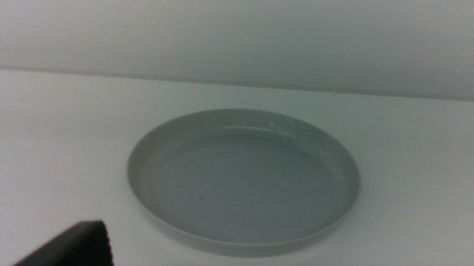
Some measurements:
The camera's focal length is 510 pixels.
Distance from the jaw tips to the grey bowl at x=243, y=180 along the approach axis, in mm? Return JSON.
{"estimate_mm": 287}
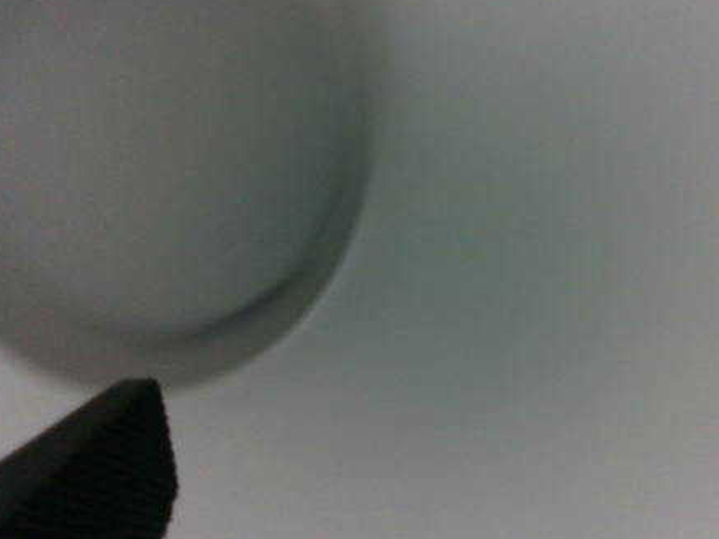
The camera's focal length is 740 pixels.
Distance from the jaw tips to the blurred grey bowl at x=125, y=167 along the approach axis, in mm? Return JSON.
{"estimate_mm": 188}
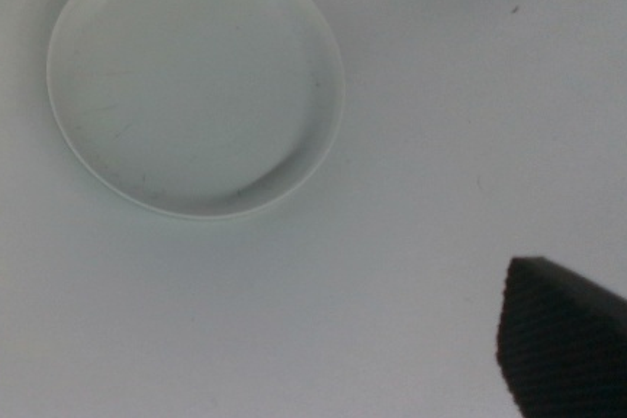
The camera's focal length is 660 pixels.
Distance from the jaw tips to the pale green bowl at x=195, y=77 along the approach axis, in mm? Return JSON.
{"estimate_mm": 313}
